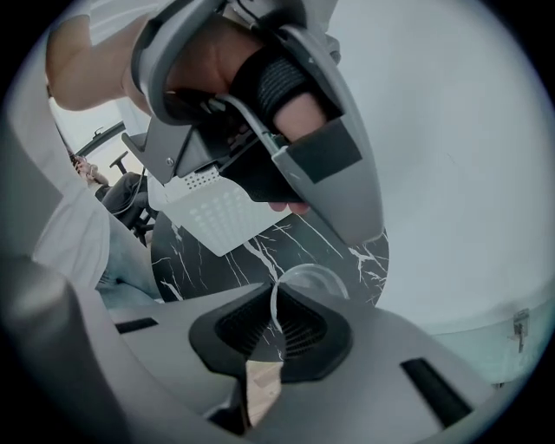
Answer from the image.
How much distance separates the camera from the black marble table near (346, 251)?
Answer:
Roughly 327 mm from the viewpoint.
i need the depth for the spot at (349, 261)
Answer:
It's roughly 312 mm from the lens.
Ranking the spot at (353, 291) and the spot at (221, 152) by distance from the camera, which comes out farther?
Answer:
The spot at (353, 291) is more distant.
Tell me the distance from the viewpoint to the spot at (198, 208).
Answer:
Close to 147 mm.
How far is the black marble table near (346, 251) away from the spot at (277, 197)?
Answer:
Best guess: 303 mm.
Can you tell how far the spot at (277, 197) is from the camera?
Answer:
112 mm from the camera.
